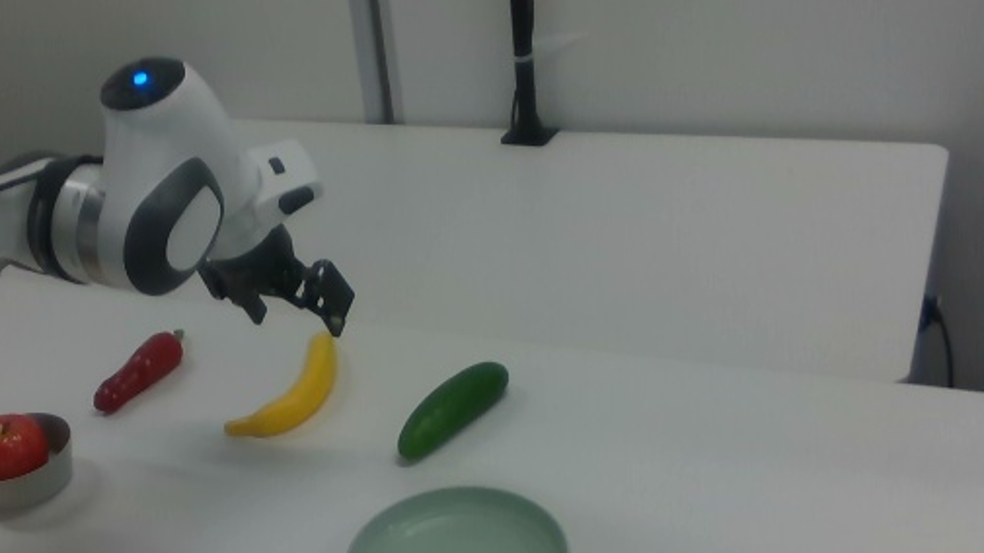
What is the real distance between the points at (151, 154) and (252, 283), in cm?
20.2
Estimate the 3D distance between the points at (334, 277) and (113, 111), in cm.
27.7
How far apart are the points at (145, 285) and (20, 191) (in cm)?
12.7
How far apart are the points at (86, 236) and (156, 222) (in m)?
0.057
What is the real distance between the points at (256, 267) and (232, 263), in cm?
2.2
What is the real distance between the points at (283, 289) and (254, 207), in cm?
12.4
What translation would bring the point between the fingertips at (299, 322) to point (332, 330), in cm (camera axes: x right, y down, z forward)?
3.4, 0.9, -3.7
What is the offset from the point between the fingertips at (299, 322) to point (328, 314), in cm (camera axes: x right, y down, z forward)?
3.1, -0.4, -6.6
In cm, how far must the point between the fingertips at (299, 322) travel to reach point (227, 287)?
8.0
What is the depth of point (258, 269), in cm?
106.0
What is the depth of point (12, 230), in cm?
93.1
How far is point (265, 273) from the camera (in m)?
1.067
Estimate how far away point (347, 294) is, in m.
1.119
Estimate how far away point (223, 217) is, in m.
0.991
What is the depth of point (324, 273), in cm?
108.2
